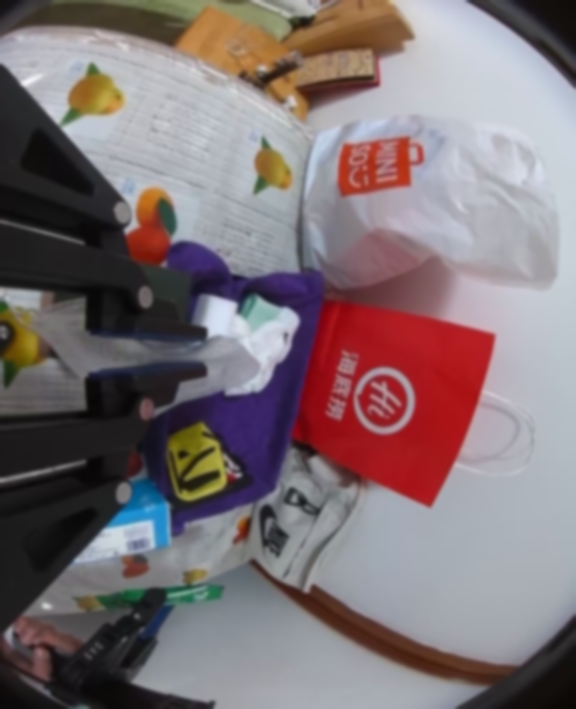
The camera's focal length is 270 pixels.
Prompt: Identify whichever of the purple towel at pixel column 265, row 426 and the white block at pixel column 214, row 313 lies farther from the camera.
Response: the purple towel

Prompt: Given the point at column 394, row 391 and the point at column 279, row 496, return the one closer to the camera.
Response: the point at column 394, row 391

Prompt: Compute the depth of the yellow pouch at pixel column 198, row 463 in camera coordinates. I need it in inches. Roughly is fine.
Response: about 13 inches

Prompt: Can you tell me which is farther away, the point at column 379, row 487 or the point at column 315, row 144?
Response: the point at column 379, row 487

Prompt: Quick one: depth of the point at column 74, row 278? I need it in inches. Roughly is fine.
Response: about 2 inches

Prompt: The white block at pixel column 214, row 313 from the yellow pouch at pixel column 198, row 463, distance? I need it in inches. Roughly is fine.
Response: about 8 inches

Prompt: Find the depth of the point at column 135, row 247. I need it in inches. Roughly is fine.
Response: about 9 inches

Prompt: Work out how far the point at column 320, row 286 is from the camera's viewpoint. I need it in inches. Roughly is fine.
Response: about 14 inches

